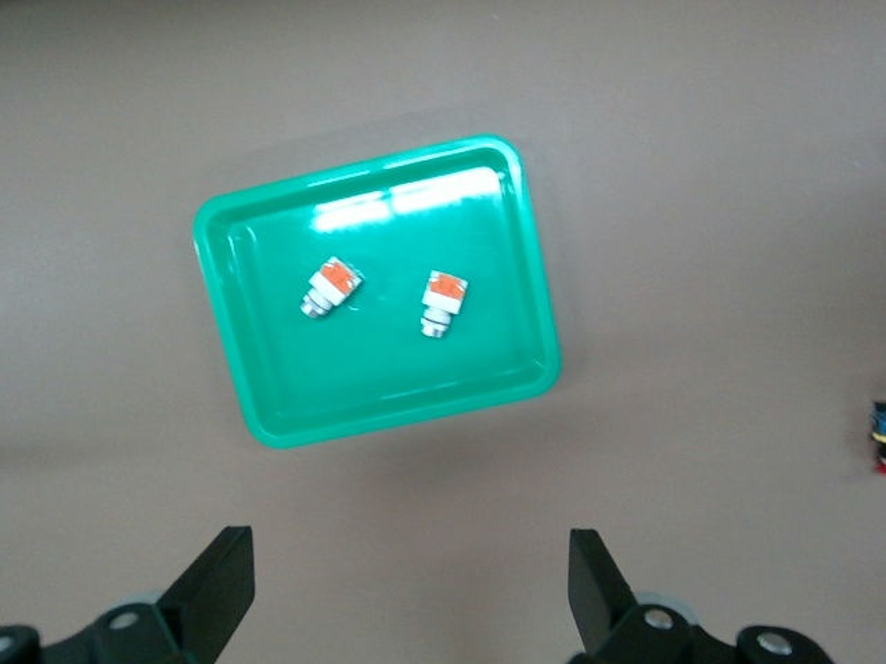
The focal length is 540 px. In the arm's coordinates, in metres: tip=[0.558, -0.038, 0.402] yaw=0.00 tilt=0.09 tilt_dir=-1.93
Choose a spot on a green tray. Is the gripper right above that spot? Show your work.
Green tray: at (447, 208)
Going straight down, the gripper lands at: (449, 330)
Error right in the picture ≈ 0.001 m
Error up in the picture ≈ 0.125 m
Picture right, in the arm's axes = (cos(yaw), sin(yaw)) = (cos(0.00), sin(0.00)) = (1.000, 0.000)
Picture up, in the arm's axes = (-sin(yaw), cos(yaw)) = (0.000, 1.000)
Move = error right × picture right + error up × picture up = 0.001 × (1.000, 0.000) + 0.125 × (0.000, 1.000) = (0.001, 0.125) m
New position = tip + move = (0.558, -0.038) + (0.001, 0.125) = (0.559, 0.087) m
Length of the move = √(0.001² + 0.125²) = 0.125 m
Lined up (within 0.02 m)? 0.125 ≥ 0.02, so no
